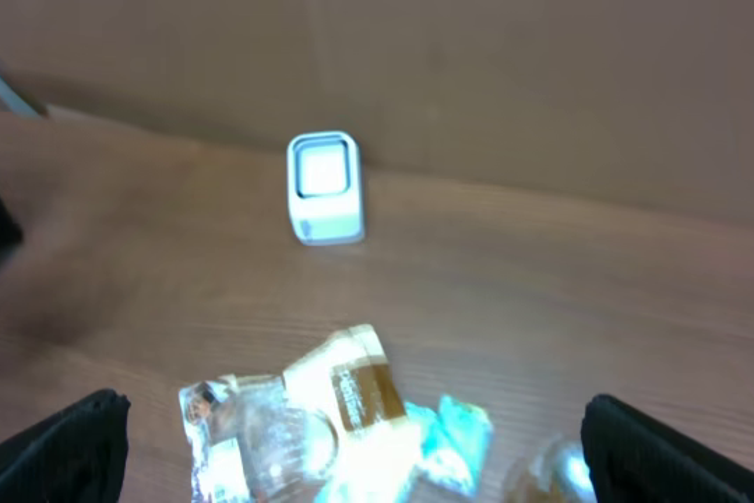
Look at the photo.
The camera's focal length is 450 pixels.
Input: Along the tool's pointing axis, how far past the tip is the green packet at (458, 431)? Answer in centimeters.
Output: About 25.9 centimeters, forward only.
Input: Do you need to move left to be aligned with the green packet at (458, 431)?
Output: No.
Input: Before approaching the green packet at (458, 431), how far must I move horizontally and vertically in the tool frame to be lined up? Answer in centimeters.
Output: Move 8.9 centimeters to the right and 27.5 centimeters down.
